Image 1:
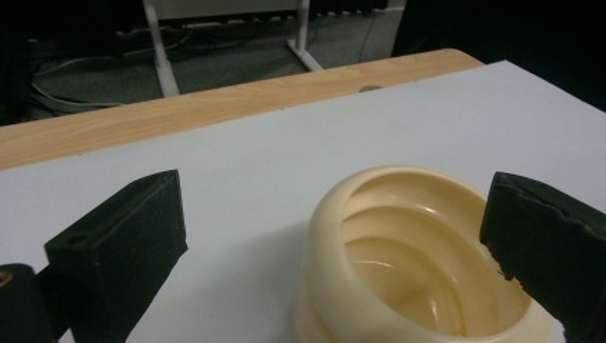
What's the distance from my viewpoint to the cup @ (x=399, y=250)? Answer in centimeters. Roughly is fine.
20 cm

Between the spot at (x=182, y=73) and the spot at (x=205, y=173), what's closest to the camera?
the spot at (x=205, y=173)

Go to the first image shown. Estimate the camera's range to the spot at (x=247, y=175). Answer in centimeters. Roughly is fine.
28 cm

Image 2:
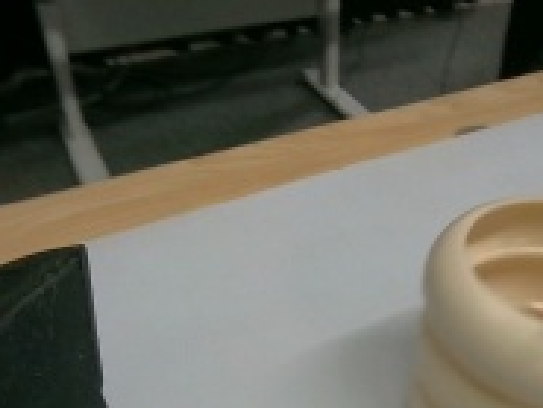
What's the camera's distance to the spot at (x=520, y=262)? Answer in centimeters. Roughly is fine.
27 cm

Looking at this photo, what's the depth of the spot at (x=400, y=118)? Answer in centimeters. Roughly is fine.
57 cm

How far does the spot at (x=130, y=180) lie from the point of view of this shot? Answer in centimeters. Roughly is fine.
50 cm

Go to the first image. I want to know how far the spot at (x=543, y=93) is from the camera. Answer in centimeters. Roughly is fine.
43 cm

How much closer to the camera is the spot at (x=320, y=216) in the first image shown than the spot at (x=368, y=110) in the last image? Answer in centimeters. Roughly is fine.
179 cm

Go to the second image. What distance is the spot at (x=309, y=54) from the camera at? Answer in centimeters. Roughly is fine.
228 cm

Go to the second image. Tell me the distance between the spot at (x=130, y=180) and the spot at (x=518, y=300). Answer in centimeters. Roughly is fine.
32 cm

